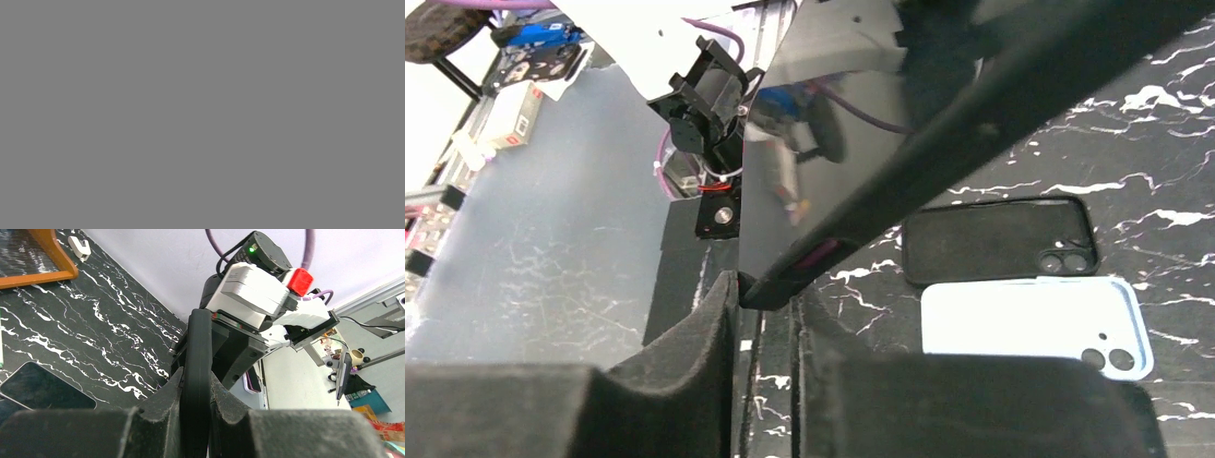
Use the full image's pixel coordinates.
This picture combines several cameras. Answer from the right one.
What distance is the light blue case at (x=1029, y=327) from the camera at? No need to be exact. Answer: 36 cm
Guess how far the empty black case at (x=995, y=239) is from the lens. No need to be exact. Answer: 41 cm
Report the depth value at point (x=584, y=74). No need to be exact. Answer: 75 cm
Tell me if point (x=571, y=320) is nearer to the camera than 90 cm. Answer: Yes
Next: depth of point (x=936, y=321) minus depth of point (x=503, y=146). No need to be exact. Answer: -33 cm
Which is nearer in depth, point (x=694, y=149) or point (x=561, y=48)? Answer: Point (x=694, y=149)
